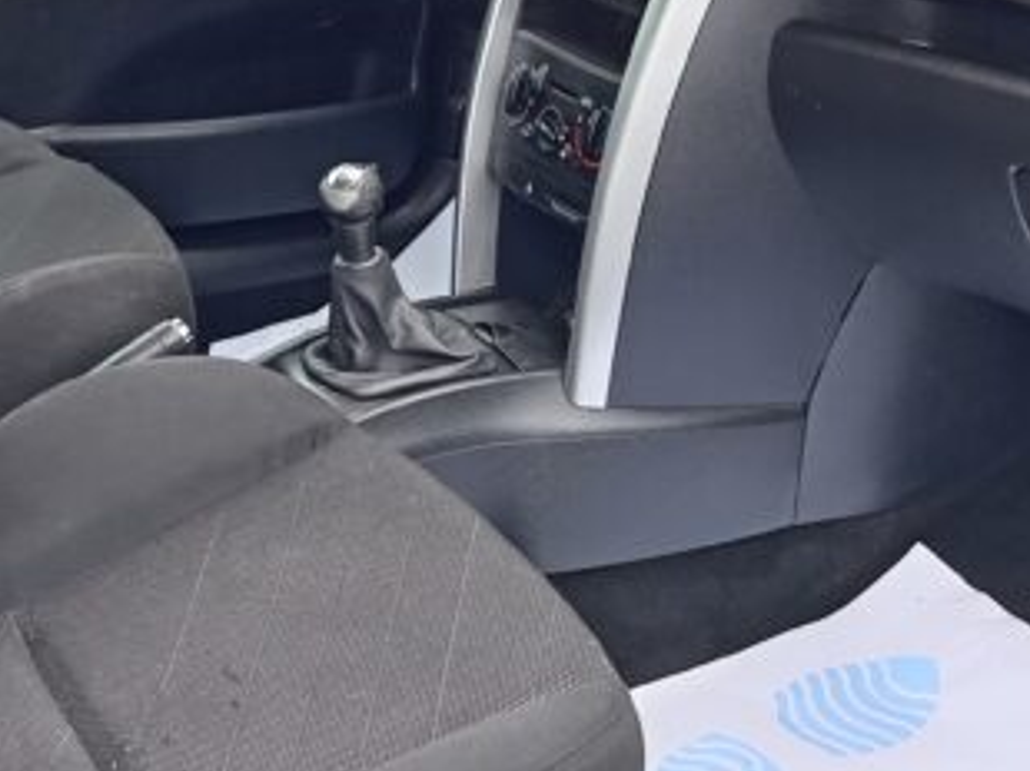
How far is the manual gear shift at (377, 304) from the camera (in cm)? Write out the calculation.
Edge pixels: (373, 164), (373, 399)
Physical size ~ 18.5 cm
Apparent size = 399 - 164 = 235 px
Focal length ~ 1920 px
Distance = focal length * physical size / apparent size = 1920 * 18.5 / 235 = 151.1 cm
